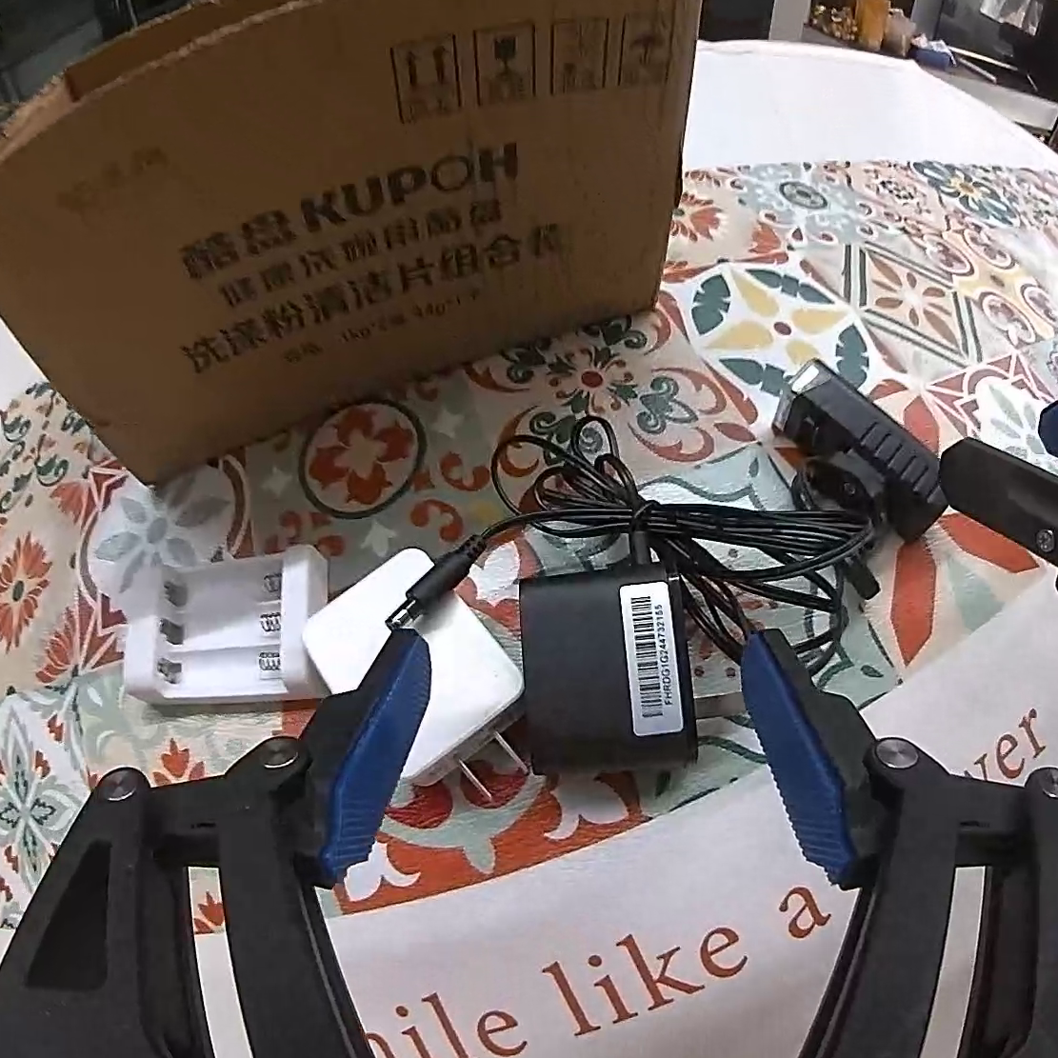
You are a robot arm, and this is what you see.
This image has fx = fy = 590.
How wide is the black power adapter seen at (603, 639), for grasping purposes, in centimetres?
3.9 centimetres
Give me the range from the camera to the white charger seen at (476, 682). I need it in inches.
5.4 inches
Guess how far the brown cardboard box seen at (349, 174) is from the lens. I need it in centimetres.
13.3 centimetres
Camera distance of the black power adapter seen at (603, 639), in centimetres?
13.7 centimetres
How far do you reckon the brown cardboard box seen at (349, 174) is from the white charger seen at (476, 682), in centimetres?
13.8 centimetres
